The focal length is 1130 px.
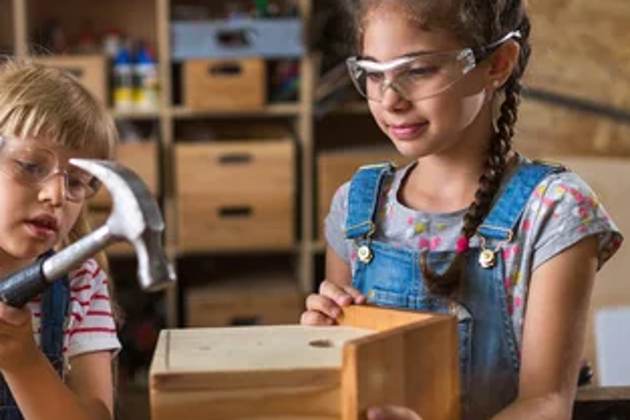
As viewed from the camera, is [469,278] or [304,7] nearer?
[469,278]

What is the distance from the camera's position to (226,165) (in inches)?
172

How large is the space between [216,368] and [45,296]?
0.70m

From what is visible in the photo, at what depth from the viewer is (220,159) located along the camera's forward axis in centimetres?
437

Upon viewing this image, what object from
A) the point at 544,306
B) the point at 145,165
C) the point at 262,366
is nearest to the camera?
the point at 262,366

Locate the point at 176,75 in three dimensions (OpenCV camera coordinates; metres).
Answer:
(-0.56, -0.55, 4.58)

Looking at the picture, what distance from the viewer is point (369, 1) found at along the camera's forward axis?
1.76 m

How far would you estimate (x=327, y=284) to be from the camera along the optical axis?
1603mm

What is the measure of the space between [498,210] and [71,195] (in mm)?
643

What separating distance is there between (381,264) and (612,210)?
2617 mm

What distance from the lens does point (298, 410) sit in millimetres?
1217

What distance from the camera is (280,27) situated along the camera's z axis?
4364 millimetres

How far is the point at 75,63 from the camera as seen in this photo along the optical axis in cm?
432

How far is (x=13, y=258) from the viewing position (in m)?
1.81

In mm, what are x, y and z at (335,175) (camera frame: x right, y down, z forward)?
(77, -133, 4436)

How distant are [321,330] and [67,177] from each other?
478mm

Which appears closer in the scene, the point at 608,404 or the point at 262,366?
the point at 262,366

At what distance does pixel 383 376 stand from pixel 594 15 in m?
3.38

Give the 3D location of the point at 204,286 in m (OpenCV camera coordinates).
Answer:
(-0.46, 0.32, 4.65)

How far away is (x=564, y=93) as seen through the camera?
4.35 meters

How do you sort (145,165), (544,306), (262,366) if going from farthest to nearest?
(145,165) → (544,306) → (262,366)

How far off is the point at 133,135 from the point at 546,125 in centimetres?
161
